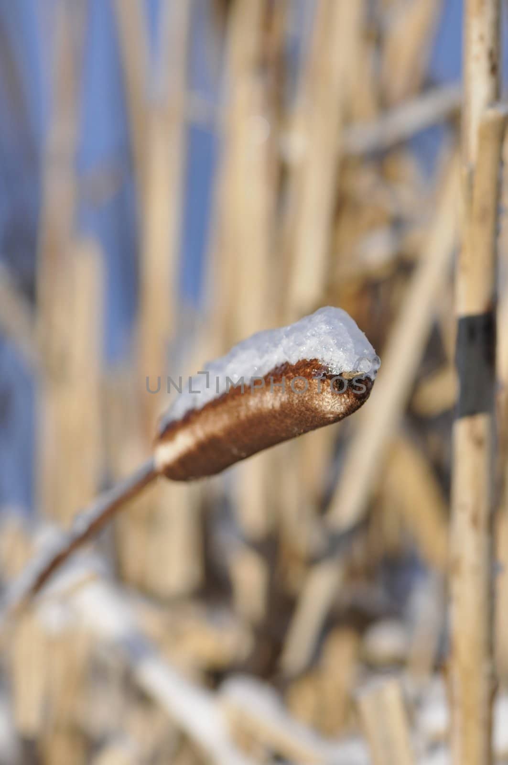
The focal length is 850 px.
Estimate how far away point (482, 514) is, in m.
0.54
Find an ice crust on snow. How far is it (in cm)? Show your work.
Position in the image: (280, 350)
Opposite edges: (162, 419), (361, 332)
Span in the image = √((361 - 162)² + (419 - 332)²) = 217 px
Real span ≈ 9.6 cm
Distance from the camera = focal length · real span / span in the image = 850 · 9.6 / 217 = 37.6 cm
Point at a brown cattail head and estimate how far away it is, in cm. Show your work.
Position in the image: (258, 417)
Opposite edges: (155, 460), (366, 376)
Span in the image = √((366 - 155)² + (460 - 376)²) = 227 px
Real span ≈ 10.2 cm
Distance from the camera = focal length · real span / span in the image = 850 · 10.2 / 227 = 38.2 cm
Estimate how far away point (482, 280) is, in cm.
50.5
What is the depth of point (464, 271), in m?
0.51
